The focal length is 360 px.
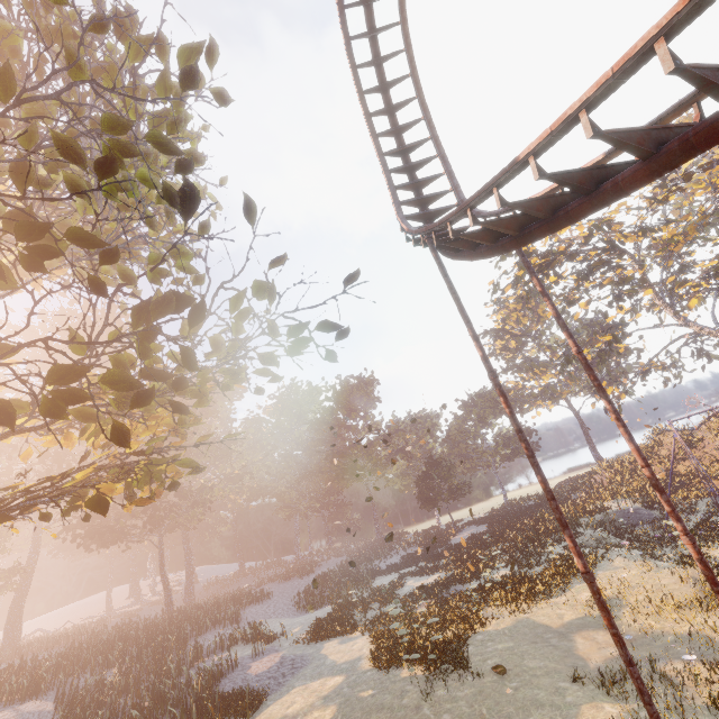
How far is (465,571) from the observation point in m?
24.2

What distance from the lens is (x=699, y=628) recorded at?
11.3 m

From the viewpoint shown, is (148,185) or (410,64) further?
(410,64)

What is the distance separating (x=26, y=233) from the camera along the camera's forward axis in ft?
12.4

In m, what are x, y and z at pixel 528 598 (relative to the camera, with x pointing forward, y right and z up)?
(16.41, 7.72, -10.89)

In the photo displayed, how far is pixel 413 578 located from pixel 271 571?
137ft

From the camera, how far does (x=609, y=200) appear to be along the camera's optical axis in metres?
5.53

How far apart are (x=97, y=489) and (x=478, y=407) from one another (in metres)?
62.6

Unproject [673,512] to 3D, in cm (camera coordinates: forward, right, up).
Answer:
(680, 594, -290)

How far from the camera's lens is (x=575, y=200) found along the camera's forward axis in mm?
6055

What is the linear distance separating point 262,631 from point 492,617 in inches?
669

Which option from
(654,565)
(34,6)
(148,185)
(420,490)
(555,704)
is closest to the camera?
(148,185)

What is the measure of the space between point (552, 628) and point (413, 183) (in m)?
17.8

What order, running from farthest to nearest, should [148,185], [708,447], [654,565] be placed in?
[708,447], [654,565], [148,185]

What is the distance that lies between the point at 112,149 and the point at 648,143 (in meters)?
6.64

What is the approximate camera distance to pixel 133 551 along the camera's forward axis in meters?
67.4

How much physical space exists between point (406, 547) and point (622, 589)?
111 feet

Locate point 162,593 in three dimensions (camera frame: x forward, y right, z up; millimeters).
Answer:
(68938, -37808, -44917)

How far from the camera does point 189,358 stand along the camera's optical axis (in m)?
5.90

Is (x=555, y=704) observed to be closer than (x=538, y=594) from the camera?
Yes

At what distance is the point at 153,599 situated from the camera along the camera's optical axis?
6681cm

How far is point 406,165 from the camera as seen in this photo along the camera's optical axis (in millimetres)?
13625

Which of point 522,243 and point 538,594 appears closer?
point 522,243
